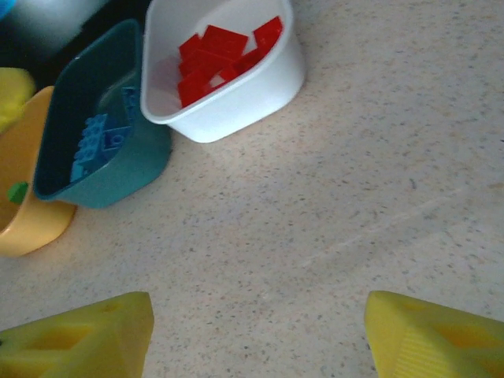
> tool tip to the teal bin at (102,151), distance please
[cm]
30.6
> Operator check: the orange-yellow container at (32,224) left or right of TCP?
left
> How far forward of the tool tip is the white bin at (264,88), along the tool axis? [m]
0.197
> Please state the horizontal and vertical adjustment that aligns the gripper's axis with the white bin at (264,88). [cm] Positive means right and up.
[0.7, 3.6]
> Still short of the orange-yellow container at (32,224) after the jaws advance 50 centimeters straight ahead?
No.
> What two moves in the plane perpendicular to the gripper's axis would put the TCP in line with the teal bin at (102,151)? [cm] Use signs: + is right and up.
[-16.8, -3.7]
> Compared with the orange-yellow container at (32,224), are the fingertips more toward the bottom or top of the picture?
Bottom.
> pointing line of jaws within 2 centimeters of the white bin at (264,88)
No.
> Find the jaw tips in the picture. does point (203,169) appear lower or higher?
Higher.
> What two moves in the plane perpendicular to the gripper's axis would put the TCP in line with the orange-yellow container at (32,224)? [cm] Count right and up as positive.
[-25.9, -11.8]
